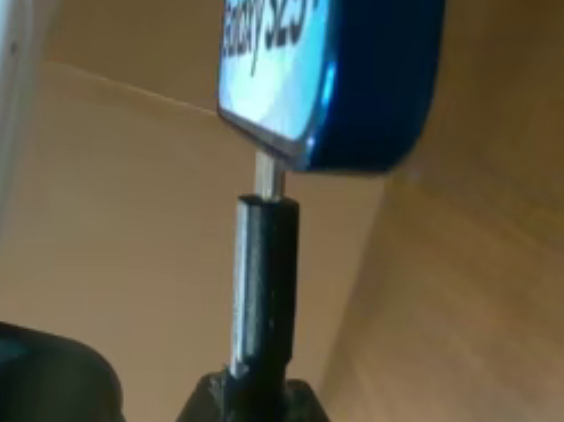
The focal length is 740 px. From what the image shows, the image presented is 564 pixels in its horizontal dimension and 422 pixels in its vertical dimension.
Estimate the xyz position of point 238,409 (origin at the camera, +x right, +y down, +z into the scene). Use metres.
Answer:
(-0.005, 0.022, 0.083)

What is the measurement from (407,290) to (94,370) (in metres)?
0.485

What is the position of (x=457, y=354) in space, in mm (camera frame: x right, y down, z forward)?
(142, 115, 614)

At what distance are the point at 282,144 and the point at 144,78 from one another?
865mm

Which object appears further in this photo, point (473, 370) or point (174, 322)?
point (174, 322)

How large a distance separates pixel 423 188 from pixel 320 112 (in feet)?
2.482

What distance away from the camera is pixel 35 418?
0.281 metres

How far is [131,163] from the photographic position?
912 mm

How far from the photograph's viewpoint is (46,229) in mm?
922

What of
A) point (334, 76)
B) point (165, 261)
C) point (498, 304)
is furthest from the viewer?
point (165, 261)

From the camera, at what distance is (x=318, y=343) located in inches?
38.50

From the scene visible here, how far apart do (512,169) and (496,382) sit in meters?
0.169

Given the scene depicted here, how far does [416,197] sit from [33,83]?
594 millimetres

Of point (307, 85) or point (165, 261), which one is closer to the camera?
point (307, 85)

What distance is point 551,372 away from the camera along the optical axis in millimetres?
479

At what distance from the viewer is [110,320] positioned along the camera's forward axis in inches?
37.34

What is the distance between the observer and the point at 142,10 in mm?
880

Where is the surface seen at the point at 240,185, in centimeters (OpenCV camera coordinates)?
(-5.2, -3.3, 92.5)

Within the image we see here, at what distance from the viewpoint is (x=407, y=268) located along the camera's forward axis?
2.546ft

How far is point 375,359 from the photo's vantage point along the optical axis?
0.796 meters

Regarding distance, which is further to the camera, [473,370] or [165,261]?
[165,261]

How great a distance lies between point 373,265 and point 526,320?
36.7cm

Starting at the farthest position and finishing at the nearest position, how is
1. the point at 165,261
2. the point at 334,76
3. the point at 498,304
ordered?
1. the point at 165,261
2. the point at 498,304
3. the point at 334,76
